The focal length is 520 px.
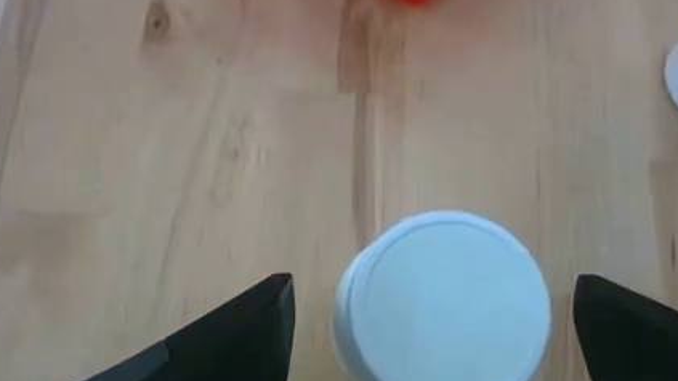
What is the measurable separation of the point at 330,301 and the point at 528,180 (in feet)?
0.25

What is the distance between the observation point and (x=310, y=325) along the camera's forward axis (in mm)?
155

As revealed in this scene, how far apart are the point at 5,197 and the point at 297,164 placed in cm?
8.6

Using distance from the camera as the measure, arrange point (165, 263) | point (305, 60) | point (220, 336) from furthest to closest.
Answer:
point (305, 60)
point (165, 263)
point (220, 336)

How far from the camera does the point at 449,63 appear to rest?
18.3cm

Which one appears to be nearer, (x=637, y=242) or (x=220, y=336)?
(x=220, y=336)

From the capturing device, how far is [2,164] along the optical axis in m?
0.17

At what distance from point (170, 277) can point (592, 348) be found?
0.384ft

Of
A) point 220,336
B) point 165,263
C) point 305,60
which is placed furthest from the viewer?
point 305,60

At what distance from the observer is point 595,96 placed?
0.18 metres

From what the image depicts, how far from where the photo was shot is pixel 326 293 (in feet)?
0.52

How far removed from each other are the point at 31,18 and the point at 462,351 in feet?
0.58

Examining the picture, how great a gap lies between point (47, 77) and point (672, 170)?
8.39 inches

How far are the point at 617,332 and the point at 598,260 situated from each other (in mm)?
89

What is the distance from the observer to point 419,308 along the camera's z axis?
0.09m

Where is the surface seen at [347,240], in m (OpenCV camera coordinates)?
(0.003, 0.016, 0.163)

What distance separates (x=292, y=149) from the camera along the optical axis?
0.561 ft

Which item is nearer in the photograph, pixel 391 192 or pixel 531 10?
pixel 391 192

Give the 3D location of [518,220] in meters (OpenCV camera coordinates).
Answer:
(0.060, 0.010, 0.166)

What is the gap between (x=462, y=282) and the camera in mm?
90

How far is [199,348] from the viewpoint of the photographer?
73 millimetres

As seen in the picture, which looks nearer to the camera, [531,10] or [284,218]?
[284,218]

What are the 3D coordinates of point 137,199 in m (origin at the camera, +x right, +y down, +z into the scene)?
(-0.061, 0.003, 0.164)
